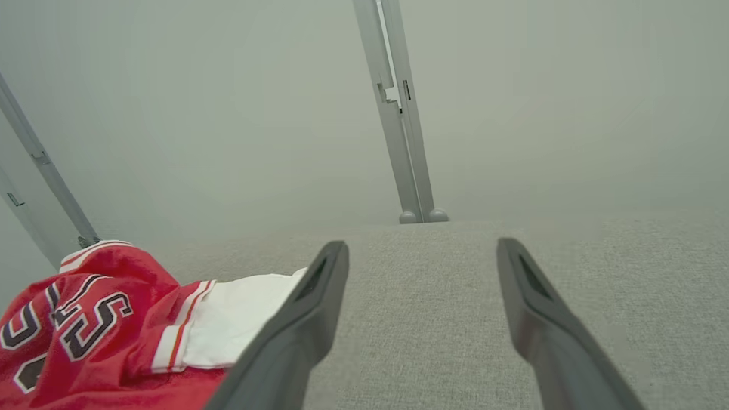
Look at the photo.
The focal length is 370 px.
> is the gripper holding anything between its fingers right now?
No, the space between the fingers is empty.
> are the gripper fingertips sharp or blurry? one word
Blurry
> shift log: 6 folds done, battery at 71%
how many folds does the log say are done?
6 folds
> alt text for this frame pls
A red and white jersey with lettering lies on a grey textured surface, to the left of two dark gripper fingers.
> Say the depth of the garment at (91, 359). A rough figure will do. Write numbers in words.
twenty-eight centimetres
